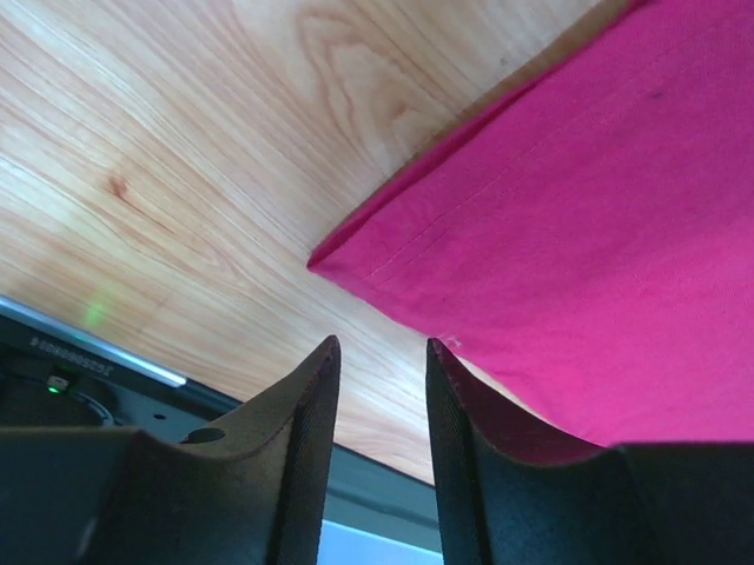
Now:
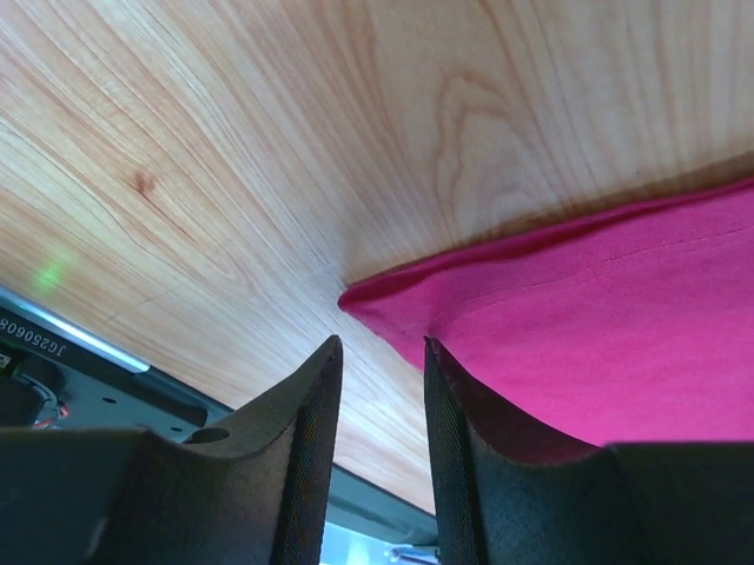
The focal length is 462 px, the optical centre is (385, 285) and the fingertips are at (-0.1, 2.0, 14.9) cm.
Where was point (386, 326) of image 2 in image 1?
[355, 281]
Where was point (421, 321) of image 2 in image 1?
[380, 266]
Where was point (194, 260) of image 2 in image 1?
[181, 253]
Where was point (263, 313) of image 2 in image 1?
[254, 296]
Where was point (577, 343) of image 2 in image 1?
[548, 263]
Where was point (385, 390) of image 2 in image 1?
[397, 363]
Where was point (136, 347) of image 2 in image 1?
[168, 359]
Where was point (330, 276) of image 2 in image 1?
[291, 240]
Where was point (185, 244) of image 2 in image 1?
[168, 238]
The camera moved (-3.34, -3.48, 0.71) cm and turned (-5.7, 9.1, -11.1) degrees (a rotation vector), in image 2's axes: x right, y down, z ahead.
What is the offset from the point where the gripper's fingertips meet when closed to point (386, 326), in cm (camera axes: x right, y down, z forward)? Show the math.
In image 1: (355, 281)
Lens distortion: small
Corrected for the turn = (355, 281) rotated by (5.7, -9.1, 11.1) degrees = (286, 221)
Shift in y = 221 - 326 = -105 px
Pixels from centre = 221 - 285 = -64 px
Depth = (focal length · move down - pixels from centre · move ahead) / shift = (462 · (-3.48) - (-64) · 0.71) / (-105) = (-1607.76 - (-45.44)) / (-105) = -1562.32 / (-105) = 14.9 cm
Right of the camera = (x - centre x) · depth / focal length = (386 - 385) · 14.9 / 462 = 0.0 cm
Down from the camera = (y - centre y) · depth / focal length = (326 - 285) · 14.9 / 462 = 1.3 cm
Offset = (right, down, depth) - fingertips = (0.0, 1.3, 14.9) - (-0.1, 2.0, 14.9) = (0.1, -0.7, 0.0) cm
Between the fingers? maybe
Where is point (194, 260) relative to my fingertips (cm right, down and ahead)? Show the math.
In image 1: (181, 253)
Lens distortion: small
Corrected for the turn = (181, 253) rotated by (5.7, -9.1, 11.1) degrees = (98, 151)
Shift in y = 151 - 260 = -109 px
Pixels from centre = 151 - 285 = -134 px
Depth = (focal length · move down - pixels from centre · move ahead) / shift = (462 · (-3.48) - (-134) · 0.71) / (-109) = (-1607.76 - (-95.14)) / (-109) = -1512.62 / (-109) = 13.9 cm
Right of the camera = (x - centre x) · depth / focal length = (194 - 385) · 13.9 / 462 = -5.7 cm
Down from the camera = (y - centre y) · depth / focal length = (260 - 285) · 13.9 / 462 = -0.8 cm
Offset = (right, down, depth) - fingertips = (-5.7, -0.8, 13.9) - (-0.1, 2.0, 14.9) = (-5.6, -2.8, -1.0) cm
Between the fingers? no
